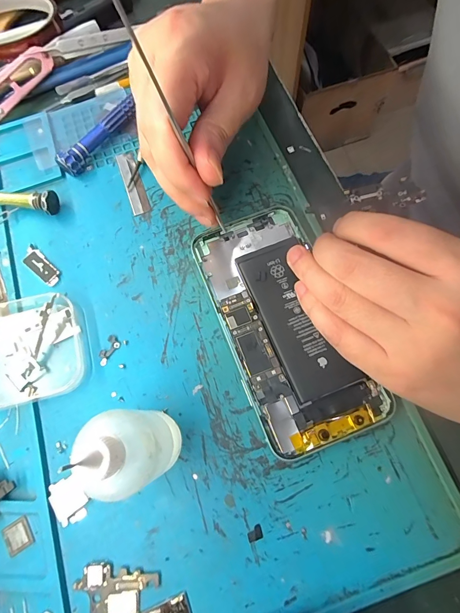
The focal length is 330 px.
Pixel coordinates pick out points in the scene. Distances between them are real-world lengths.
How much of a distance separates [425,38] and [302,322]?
50.31 inches

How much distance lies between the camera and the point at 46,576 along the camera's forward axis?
0.17 meters

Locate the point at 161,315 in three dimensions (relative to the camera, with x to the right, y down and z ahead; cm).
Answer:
(-4.4, 0.6, 21.3)

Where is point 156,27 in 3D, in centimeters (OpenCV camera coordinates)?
(-3.5, -13.4, 15.9)

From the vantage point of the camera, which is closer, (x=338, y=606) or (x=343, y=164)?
(x=338, y=606)

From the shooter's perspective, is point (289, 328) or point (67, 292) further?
point (67, 292)

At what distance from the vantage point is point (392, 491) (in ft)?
0.57

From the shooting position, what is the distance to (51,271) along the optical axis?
0.736 feet

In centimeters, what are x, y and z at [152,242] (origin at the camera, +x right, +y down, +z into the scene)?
(-5.4, -4.4, 23.1)

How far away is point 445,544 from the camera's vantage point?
0.17 metres

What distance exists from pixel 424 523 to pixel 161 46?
0.27m

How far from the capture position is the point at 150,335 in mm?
209

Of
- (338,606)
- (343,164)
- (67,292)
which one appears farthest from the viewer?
(343,164)

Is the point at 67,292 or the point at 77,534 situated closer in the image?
the point at 77,534

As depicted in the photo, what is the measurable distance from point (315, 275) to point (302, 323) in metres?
0.03

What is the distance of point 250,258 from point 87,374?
0.12m

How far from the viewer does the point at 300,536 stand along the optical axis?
170mm

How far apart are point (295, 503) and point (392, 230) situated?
0.486ft

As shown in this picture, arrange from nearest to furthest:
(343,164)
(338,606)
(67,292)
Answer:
(338,606) → (67,292) → (343,164)

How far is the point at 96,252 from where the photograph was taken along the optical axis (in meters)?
0.23

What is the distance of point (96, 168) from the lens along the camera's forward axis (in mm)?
253

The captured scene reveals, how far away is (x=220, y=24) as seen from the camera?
159 mm

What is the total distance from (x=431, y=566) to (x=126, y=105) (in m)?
0.35
